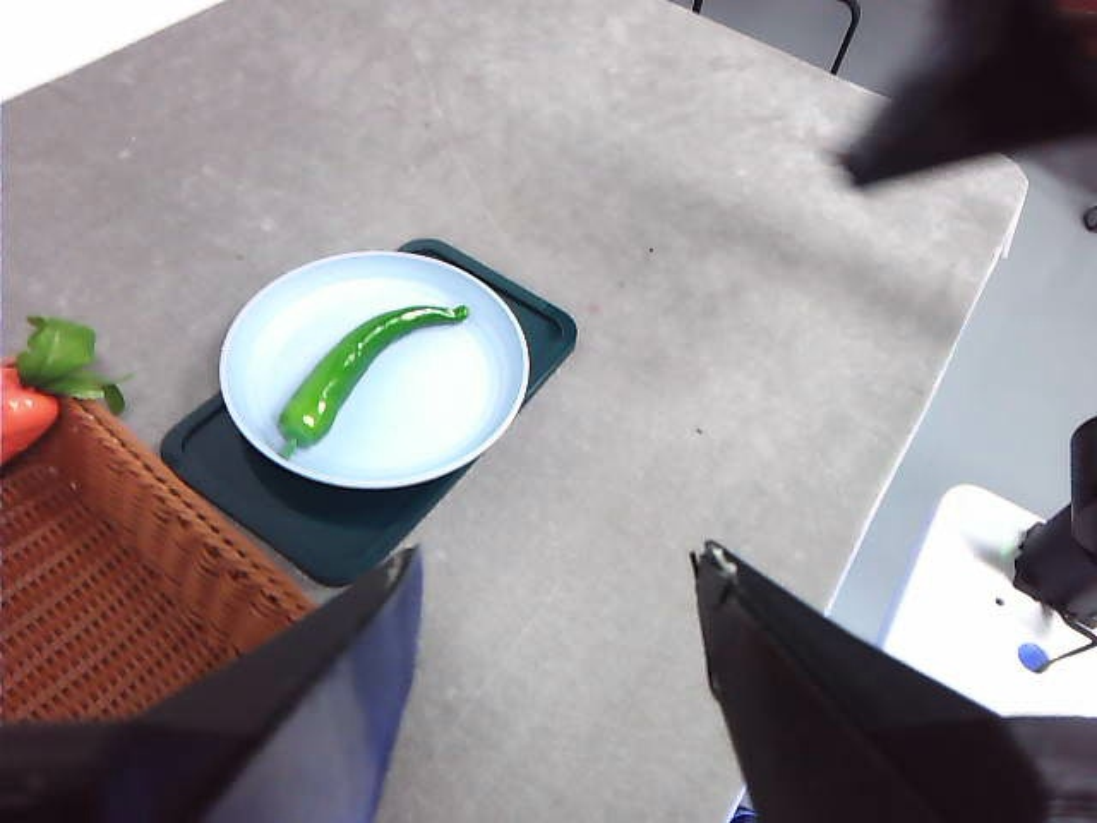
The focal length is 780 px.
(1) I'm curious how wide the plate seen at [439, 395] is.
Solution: 20.0cm
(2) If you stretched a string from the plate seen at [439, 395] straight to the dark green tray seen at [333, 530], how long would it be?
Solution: 12.0cm
